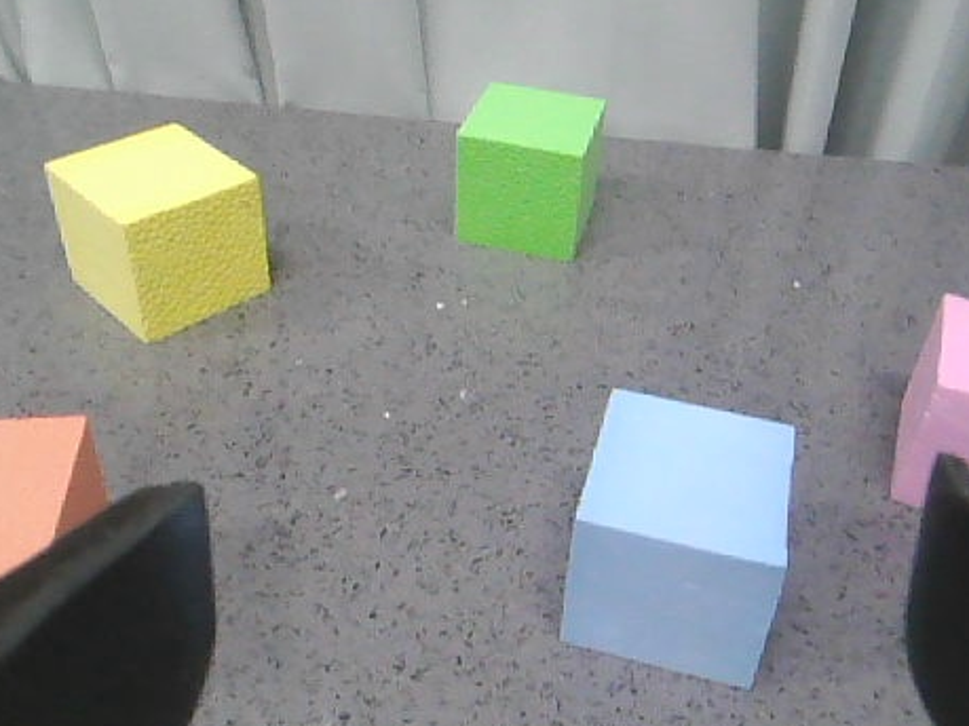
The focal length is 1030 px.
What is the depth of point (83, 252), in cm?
43.8
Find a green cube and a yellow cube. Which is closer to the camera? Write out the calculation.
Green cube: pixel (528, 142), depth ≈ 47.8 cm
Yellow cube: pixel (159, 209), depth ≈ 40.8 cm
Comparison: 40.8 < 47.8
Closer: yellow cube
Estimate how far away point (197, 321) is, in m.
0.448
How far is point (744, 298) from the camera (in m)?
0.496
